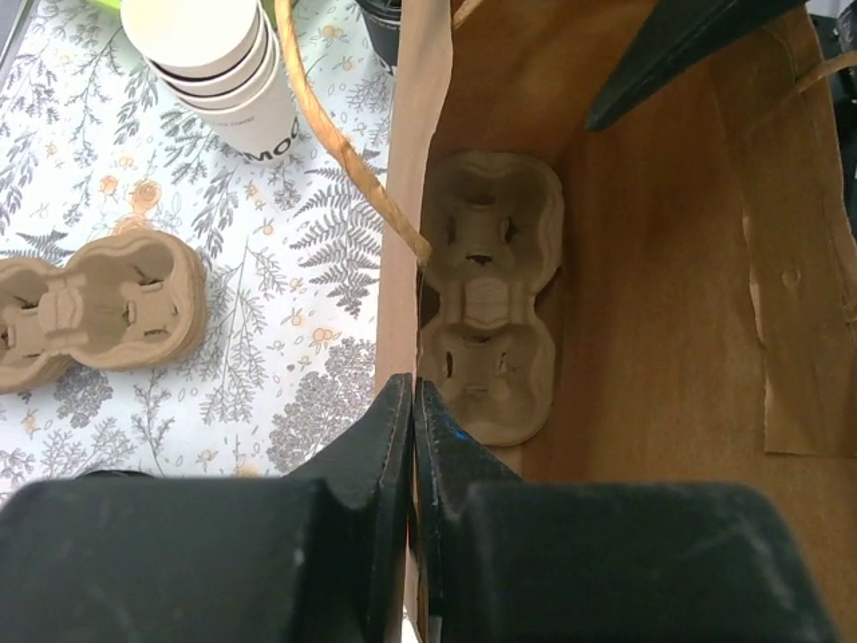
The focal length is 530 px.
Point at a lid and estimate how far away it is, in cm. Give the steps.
Location: (194, 39)
Opposite edges: (129, 38), (253, 38)
Apparent size = 253 − 129 = 124 px
True size ≈ 7.8 cm
Distance from the camera = focal length × true size / apparent size = 530 × 7.8 / 124 = 33.3 cm
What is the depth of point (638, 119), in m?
0.291
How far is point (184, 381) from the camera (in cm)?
45.5
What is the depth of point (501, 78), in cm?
30.1
